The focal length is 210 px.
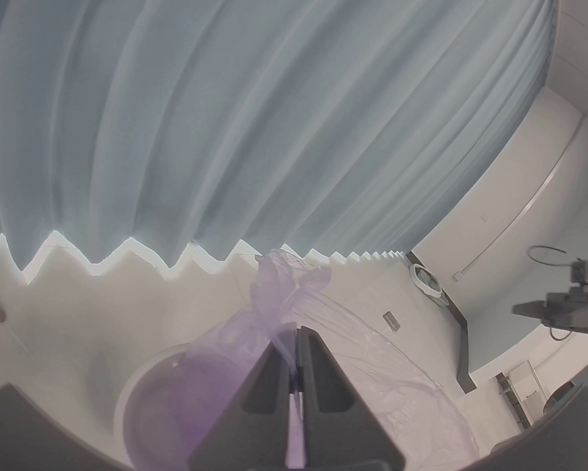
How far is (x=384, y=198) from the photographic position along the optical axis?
92.0 centimetres

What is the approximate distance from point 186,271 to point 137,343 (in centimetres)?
25.4

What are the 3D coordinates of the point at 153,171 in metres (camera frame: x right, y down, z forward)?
(-0.311, -0.138, 0.390)

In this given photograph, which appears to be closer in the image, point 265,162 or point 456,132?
point 265,162

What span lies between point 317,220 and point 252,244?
0.902 feet

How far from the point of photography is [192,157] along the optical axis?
0.365 m

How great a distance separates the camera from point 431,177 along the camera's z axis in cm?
102.2

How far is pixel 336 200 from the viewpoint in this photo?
0.781m

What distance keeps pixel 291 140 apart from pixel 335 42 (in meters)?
0.237

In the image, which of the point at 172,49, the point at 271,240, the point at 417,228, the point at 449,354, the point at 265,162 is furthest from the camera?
the point at 417,228

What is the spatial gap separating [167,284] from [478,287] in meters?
2.575

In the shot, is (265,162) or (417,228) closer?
(265,162)

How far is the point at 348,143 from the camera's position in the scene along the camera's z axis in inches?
21.88

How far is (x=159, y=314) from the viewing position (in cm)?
44.2

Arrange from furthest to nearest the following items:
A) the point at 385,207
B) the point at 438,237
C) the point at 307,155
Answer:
1. the point at 438,237
2. the point at 385,207
3. the point at 307,155

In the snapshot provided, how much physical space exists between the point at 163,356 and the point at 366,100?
0.693 metres

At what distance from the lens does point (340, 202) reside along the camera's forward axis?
787mm

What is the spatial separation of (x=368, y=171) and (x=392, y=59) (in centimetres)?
38.5

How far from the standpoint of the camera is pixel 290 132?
0.427m

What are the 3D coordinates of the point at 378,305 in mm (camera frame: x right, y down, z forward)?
(479, 400, 1101)

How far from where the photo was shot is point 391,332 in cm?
98.1

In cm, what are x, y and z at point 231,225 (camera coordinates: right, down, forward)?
(-17.4, -2.8, 56.4)

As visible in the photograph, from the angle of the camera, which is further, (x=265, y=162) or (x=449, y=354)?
(x=449, y=354)
